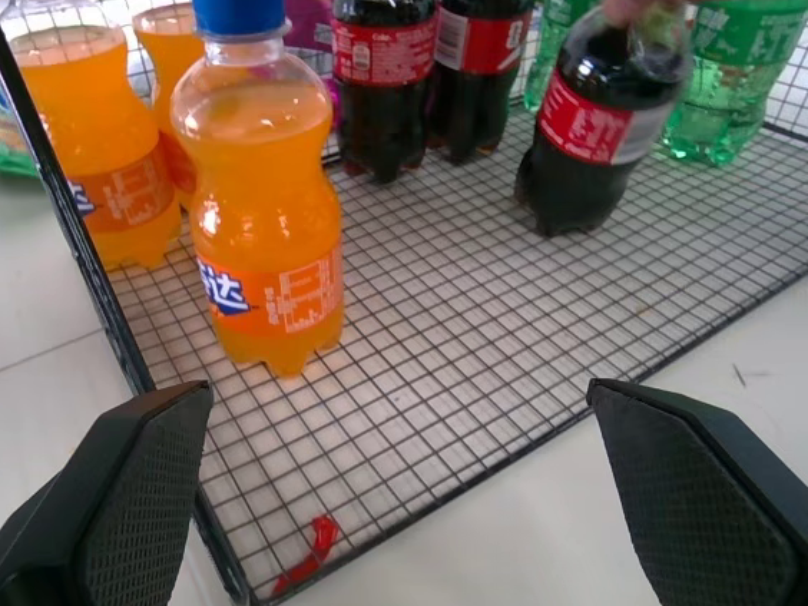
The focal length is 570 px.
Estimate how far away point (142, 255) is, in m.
0.311
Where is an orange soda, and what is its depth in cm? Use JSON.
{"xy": [164, 27], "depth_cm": 26.0}
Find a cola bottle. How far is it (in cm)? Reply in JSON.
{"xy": [615, 88], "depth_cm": 26.3}
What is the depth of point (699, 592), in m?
0.071
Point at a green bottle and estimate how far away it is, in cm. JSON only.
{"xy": [745, 37], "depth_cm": 32.6}
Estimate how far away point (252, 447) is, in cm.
24.4
